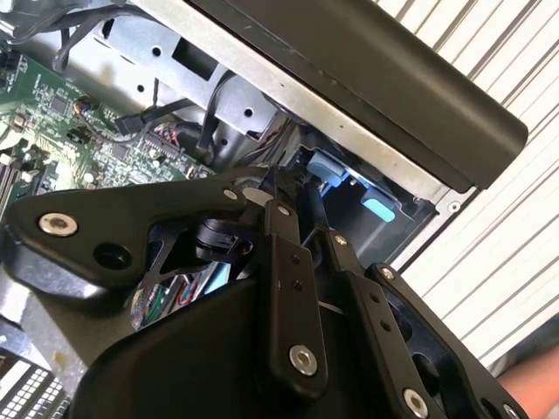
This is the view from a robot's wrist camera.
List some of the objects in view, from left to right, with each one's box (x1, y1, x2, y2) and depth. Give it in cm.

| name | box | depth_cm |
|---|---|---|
| green circuit board | [0, 50, 211, 215] | 29.8 |
| black cable | [60, 28, 70, 68] | 17.2 |
| black cable | [74, 102, 152, 144] | 28.9 |
| black cable | [141, 99, 195, 123] | 26.7 |
| black cable | [197, 70, 236, 164] | 21.0 |
| blue plastic latch | [307, 152, 345, 187] | 15.4 |
| blue plastic latch | [362, 187, 396, 223] | 15.8 |

